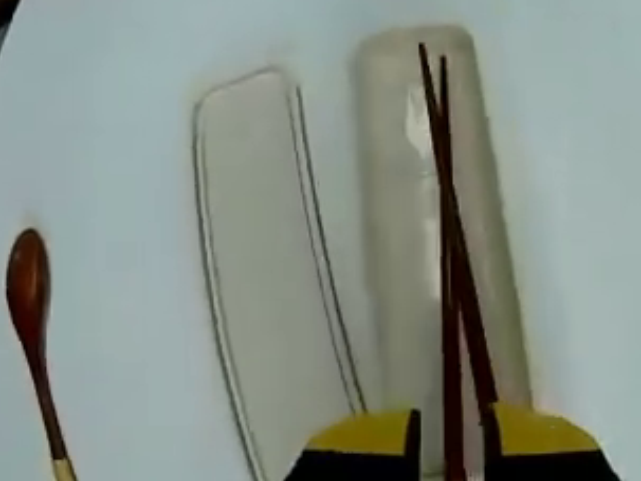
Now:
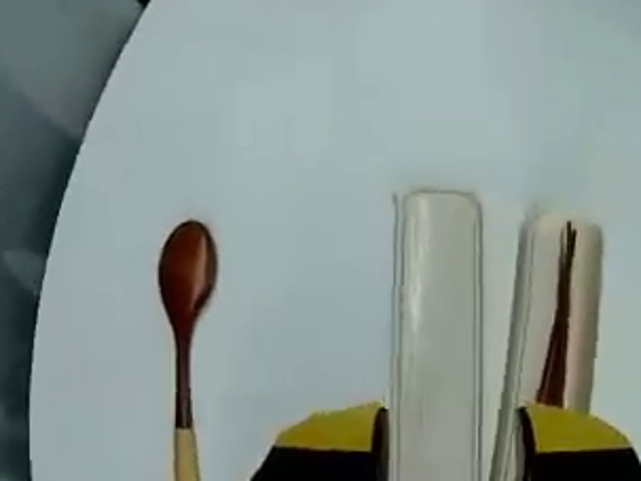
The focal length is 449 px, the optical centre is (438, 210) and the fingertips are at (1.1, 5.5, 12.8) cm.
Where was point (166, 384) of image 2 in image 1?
[39, 414]
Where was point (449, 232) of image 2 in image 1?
[249, 115]
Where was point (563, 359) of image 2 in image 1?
[463, 251]
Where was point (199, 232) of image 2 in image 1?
[33, 239]
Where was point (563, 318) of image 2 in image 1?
[448, 185]
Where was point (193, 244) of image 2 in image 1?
[29, 255]
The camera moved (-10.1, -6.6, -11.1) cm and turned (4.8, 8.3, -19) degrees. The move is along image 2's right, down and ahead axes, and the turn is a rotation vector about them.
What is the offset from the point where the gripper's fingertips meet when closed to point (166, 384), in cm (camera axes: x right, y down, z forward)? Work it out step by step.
Same point in image 1: (39, 414)
Lens distortion: too large to triangulate
Depth ≈ 22.3 cm
Right of the camera ≈ -16.7 cm
Down from the camera ≈ 10.7 cm
Offset = (right, down, depth) − fingertips = (-16.7, 10.7, 22.3) − (1.1, 5.5, 12.8) = (-17.8, 5.2, 9.5) cm
Is that point where the fingertips would close? no
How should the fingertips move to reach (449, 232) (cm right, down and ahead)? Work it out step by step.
Same point in image 1: (249, 115)
Lens distortion: large, but it mostly cancels out here
With the camera's turn undone = (249, 115) rotated by (-4.8, -8.3, 19) degrees = (211, 78)
Disparity in x = 211 − 449 = -238 px
Pixels from centre = 211 − 438 = -227 px
Depth = (focal length × move right − pixels from centre × move ahead) ÷ disparity = (449 × (-10.1) − (-227) × (-11.1)) ÷ (-238) = (-4534.9 − 2519.7) ÷ (-238) = -7054.6 ÷ (-238) = 29.6 cm
Right of the camera = (x − centre x) × depth ÷ focal length = (449 − 438) × 29.6 ÷ 449 = 0.7 cm
Down from the camera = (y − centre y) × depth ÷ focal length = (232 − 210) × 29.6 ÷ 449 = 1.5 cm
Offset = (right, down, depth) − fingertips = (0.7, 1.5, 29.6) − (1.1, 5.5, 12.8) = (-0.4, -4.0, 16.8) cm
Is that point where the fingertips would close? no
